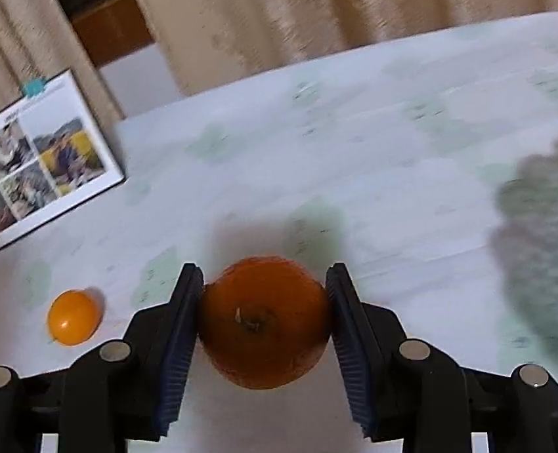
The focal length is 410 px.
Query: How much deeper does the orange seen at (x=263, y=322) sit in the image than the spot at (x=369, y=422), in mm?
Result: 30
Query: Identify the one closer to the camera: the spot at (x=221, y=385) or the spot at (x=241, y=240).
Result: spot at (x=221, y=385)
Query: Is the spot at (x=164, y=17) more in the foreground than the spot at (x=271, y=322)? Write 1 for yes and 0 for no.
Result: 0
